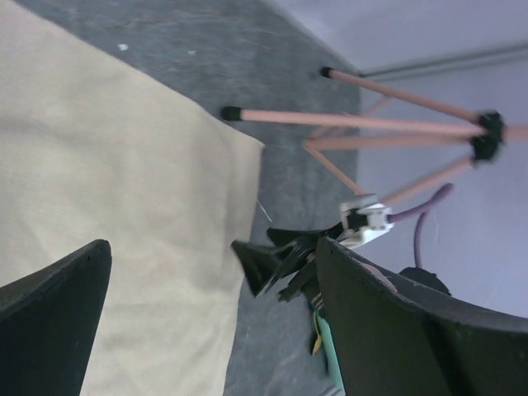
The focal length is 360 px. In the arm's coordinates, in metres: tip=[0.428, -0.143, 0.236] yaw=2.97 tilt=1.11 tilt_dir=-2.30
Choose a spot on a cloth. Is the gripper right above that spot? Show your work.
Cloth: at (36, 153)
Spot straight below the gripper: (23, 219)
Error right in the picture ~ 0.010 m
Error up in the picture ~ 0.058 m
Picture right, in the arm's axes = (cos(yaw), sin(yaw)) = (cos(2.97), sin(2.97)) = (-0.985, 0.171)
Picture up, in the arm's axes = (-sin(yaw), cos(yaw)) = (-0.171, -0.985)
Move = error right * picture right + error up * picture up = 0.010 * (-0.985, 0.171) + 0.058 * (-0.171, -0.985) = (-0.020, -0.055) m
Target = tip + move = (0.428, -0.143) + (-0.020, -0.055) = (0.408, -0.198) m
Length of the move = sqrt((-0.020)**2 + (-0.055)**2) = 0.059 m
Lined up (within 0.02 m)? 0.059 >= 0.02, so no
